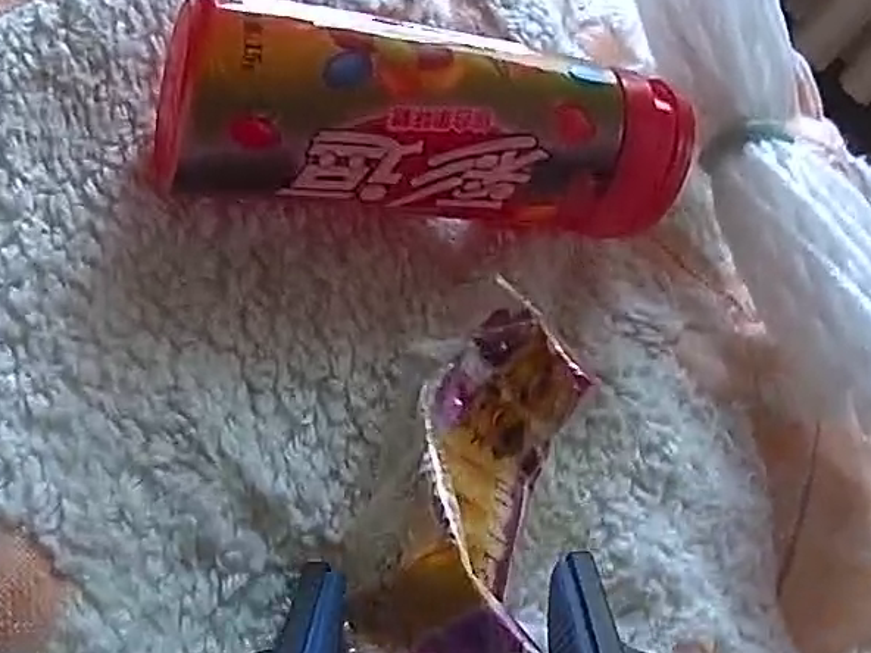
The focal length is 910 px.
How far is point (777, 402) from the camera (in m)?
0.17
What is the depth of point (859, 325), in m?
0.15
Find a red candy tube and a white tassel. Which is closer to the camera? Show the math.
Red candy tube: pixel (277, 97), depth ~ 12.7 cm
White tassel: pixel (858, 297), depth ~ 14.9 cm
Depths: 12.7 < 14.9
Closer to the camera: red candy tube
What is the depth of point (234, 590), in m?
0.12
